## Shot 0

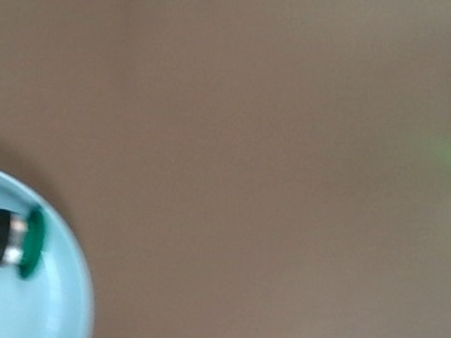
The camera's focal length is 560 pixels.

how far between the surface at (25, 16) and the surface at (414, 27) 30.3 cm
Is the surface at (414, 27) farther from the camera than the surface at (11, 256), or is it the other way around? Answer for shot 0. The surface at (414, 27)
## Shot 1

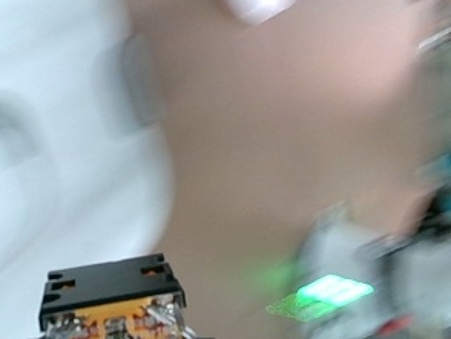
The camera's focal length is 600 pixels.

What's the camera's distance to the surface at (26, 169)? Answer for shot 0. 29.1 cm
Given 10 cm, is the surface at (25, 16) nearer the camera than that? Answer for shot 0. No
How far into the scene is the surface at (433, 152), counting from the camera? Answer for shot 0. 50.0 cm
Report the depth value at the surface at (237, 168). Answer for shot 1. 82.1 cm
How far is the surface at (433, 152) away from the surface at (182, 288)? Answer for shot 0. 25.9 cm
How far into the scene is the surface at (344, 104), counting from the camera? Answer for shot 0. 42.7 cm
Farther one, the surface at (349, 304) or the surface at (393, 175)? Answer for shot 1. The surface at (393, 175)
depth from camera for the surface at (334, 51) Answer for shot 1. 106.4 cm
